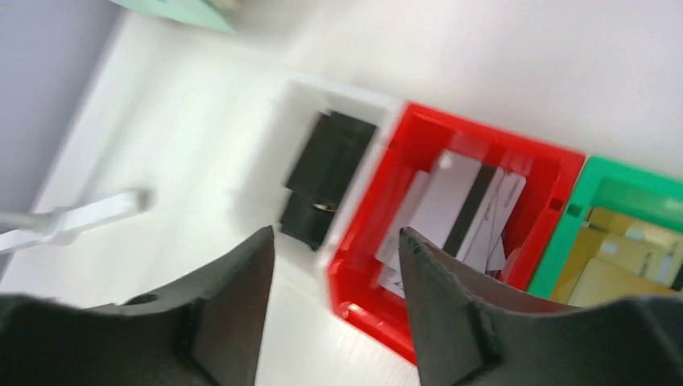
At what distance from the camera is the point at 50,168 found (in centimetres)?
61.4

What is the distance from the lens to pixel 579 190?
7.93 inches

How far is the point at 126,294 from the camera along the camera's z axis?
45.3 centimetres

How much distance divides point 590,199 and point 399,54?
23.3 centimetres

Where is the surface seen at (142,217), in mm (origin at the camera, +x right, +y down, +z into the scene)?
(-268, 32, 470)

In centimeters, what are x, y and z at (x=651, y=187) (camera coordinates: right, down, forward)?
(16.9, -0.4, 18.8)

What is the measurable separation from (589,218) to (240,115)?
374 mm

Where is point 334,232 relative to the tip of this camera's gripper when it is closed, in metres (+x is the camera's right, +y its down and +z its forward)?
(-0.002, 0.012, 0.113)

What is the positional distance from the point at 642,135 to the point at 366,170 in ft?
0.683

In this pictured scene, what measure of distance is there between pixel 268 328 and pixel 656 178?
0.331 meters

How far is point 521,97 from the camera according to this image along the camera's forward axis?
0.982 feet

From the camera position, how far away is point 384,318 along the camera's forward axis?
0.890 feet

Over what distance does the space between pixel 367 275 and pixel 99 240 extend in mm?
422

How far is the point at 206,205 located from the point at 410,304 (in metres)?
0.356

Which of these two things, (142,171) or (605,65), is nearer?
(605,65)

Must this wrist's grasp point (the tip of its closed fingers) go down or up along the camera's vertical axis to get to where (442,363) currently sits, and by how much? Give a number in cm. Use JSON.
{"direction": "down", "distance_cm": 2.6}

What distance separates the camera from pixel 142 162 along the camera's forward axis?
0.493 metres

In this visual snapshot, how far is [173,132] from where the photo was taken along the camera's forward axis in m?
0.478

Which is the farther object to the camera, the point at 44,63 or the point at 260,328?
the point at 44,63

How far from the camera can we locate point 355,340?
12.42 inches

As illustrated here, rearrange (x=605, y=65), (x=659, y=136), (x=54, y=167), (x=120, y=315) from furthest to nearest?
(x=54, y=167)
(x=605, y=65)
(x=659, y=136)
(x=120, y=315)

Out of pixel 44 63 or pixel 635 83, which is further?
pixel 44 63

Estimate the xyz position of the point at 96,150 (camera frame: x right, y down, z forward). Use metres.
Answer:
(-0.386, -0.069, 0.547)

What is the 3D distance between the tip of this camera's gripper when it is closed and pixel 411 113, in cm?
13.9

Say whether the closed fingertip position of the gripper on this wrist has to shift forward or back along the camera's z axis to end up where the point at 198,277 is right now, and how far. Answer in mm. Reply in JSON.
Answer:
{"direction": "back", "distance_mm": 59}

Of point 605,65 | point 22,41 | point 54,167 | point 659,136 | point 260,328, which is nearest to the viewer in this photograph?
point 260,328

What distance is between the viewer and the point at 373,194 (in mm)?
257
